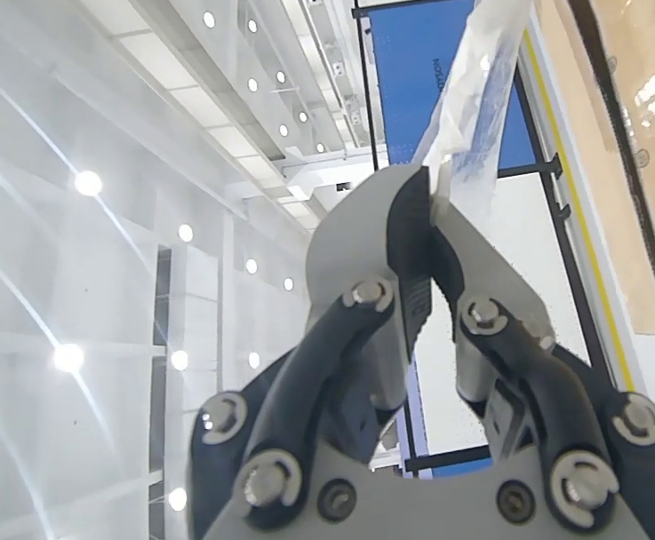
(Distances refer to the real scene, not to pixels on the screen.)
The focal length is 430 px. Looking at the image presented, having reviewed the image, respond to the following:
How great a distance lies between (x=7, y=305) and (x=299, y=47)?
5295 millimetres

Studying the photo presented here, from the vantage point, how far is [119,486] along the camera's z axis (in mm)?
5336

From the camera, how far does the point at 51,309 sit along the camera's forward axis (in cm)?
489.6

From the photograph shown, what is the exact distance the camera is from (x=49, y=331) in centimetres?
487.9

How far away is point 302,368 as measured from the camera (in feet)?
0.280

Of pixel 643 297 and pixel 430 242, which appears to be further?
pixel 643 297

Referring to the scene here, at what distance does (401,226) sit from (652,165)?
0.526 ft

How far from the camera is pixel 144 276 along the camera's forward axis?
19.036 feet

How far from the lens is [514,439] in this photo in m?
0.078

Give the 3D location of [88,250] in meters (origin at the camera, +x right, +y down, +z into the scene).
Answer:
(-2.565, -0.245, 5.231)

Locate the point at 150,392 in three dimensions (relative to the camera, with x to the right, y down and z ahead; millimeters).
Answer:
(-2027, 1398, 5751)

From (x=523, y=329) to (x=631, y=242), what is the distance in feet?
0.613

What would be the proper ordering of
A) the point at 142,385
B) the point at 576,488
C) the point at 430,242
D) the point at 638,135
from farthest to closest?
the point at 142,385 → the point at 638,135 → the point at 430,242 → the point at 576,488

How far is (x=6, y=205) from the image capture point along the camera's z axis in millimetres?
4585

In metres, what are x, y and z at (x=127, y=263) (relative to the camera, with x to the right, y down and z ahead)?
(-2.320, -0.108, 5.623)

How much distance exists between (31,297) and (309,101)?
4.945 metres

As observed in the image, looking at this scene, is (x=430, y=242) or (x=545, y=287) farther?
(x=545, y=287)

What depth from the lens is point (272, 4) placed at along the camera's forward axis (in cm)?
662.7

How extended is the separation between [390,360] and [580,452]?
1.67 inches

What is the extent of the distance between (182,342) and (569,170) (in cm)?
521.5

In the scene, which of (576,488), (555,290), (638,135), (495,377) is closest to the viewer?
(576,488)

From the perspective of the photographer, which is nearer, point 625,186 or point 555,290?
point 625,186

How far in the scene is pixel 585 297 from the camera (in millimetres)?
2146
